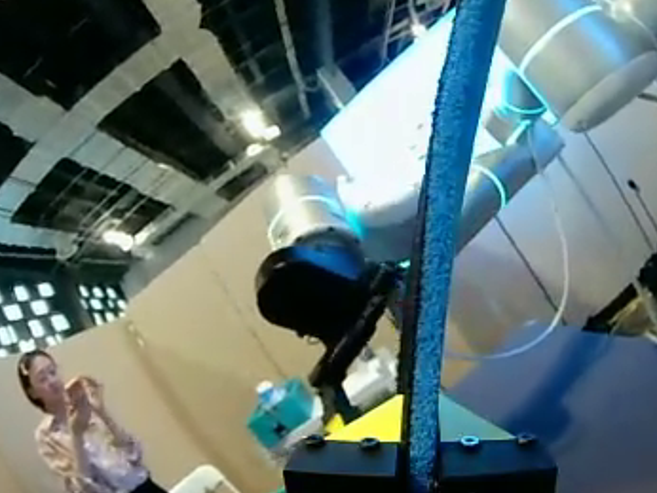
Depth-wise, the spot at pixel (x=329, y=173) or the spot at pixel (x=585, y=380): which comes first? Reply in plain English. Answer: The spot at pixel (x=585, y=380) is the nearer one.
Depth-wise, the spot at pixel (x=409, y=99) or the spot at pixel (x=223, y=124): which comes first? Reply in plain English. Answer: The spot at pixel (x=409, y=99) is the nearer one.
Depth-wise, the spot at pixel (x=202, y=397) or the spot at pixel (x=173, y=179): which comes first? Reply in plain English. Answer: The spot at pixel (x=202, y=397) is the nearer one.
